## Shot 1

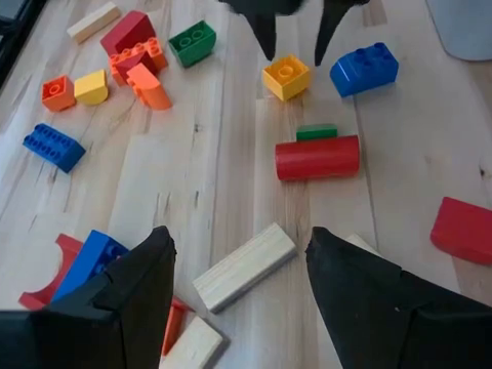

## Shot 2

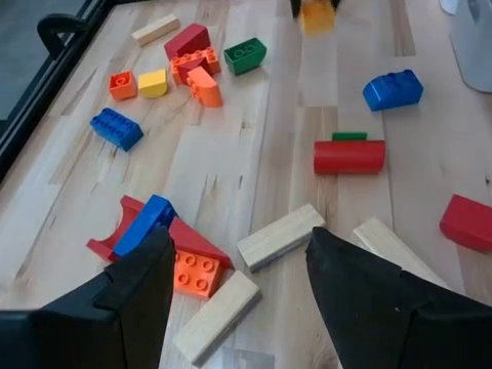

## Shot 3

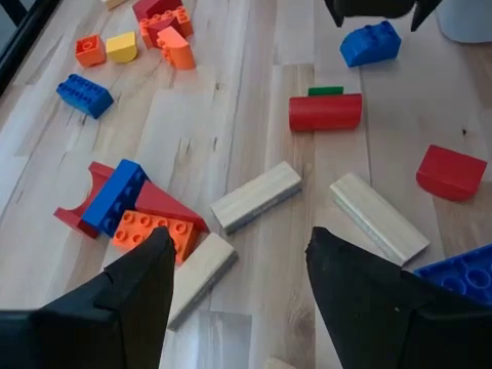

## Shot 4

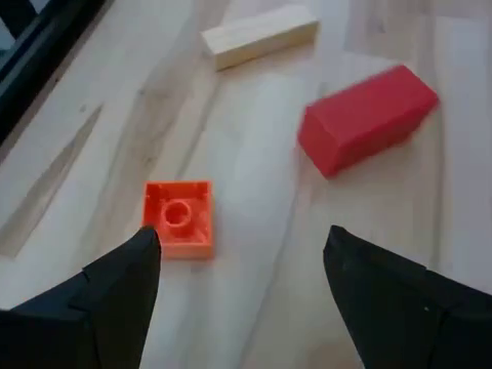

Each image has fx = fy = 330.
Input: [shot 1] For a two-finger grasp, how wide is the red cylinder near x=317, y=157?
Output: 0.030 m
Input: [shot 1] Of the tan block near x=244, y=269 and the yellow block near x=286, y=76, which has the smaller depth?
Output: The tan block
